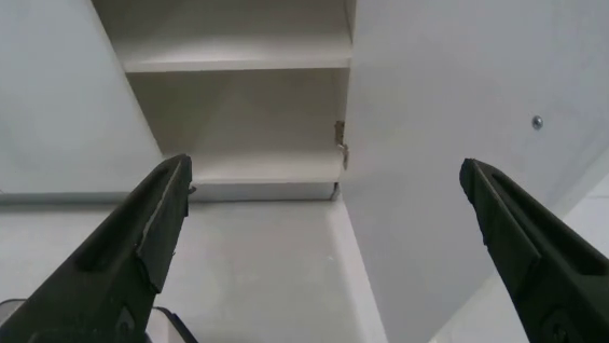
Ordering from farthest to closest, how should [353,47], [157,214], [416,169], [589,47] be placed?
[353,47], [416,169], [589,47], [157,214]

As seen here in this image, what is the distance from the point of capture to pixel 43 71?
0.567 m

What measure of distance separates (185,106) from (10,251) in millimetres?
516

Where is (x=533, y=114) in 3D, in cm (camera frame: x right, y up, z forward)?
(13.7, 3.4, 21.0)

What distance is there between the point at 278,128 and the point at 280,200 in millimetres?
169

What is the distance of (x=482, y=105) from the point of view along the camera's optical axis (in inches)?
10.09

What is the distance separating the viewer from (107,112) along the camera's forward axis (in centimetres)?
63.9

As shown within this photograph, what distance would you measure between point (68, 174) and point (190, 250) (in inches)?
12.87

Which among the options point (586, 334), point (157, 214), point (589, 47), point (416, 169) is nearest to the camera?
point (586, 334)

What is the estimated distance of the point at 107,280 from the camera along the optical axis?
0.231 ft

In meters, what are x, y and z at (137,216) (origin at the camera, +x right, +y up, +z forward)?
(-0.044, -0.012, 0.090)

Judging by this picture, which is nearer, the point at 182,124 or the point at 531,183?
the point at 531,183

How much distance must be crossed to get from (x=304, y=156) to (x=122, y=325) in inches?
27.51

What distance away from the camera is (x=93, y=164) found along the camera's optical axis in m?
0.754

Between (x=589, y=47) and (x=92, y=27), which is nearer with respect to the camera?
(x=589, y=47)

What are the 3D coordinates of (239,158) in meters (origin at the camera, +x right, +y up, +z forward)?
(-0.144, 0.030, 0.772)

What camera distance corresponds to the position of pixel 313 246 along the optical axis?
2.512 feet

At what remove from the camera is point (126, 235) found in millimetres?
84

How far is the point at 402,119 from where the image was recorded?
400 millimetres

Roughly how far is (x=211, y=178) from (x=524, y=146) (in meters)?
0.634

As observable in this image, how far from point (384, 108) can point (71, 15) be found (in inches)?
18.06

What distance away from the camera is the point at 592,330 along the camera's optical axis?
0.220 ft
